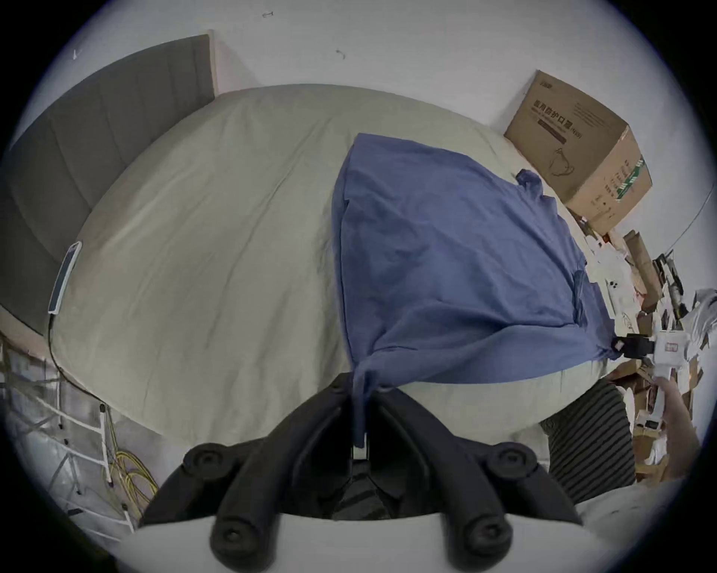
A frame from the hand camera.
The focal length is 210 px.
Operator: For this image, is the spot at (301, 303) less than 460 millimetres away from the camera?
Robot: Yes
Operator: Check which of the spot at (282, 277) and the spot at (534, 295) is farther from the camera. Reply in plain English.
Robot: the spot at (534, 295)
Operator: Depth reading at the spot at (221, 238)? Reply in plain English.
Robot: Around 214 millimetres.
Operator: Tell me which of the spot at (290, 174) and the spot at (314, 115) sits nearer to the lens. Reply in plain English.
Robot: The spot at (290, 174) sits closer.
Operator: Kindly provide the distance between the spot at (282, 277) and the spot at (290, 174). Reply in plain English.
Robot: Approximately 178 millimetres.
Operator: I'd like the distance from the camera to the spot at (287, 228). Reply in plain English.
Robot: It's 232 millimetres away.
